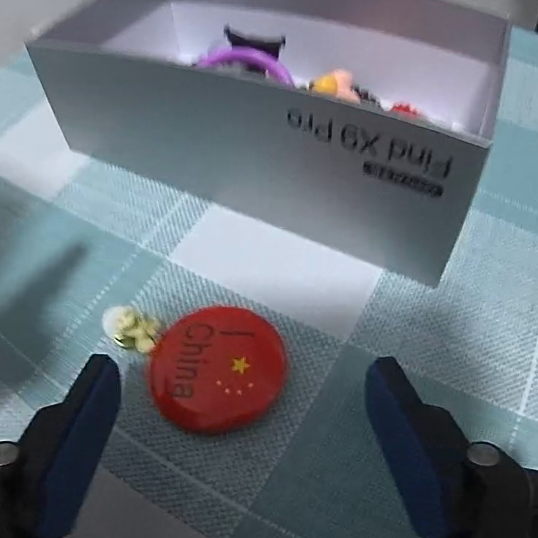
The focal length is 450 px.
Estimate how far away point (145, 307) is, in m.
0.151
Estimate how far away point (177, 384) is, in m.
0.126
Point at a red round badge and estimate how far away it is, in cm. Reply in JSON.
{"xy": [218, 365], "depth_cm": 12.8}
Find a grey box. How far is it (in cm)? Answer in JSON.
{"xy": [365, 180], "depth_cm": 12.5}
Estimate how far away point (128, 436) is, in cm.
12.3
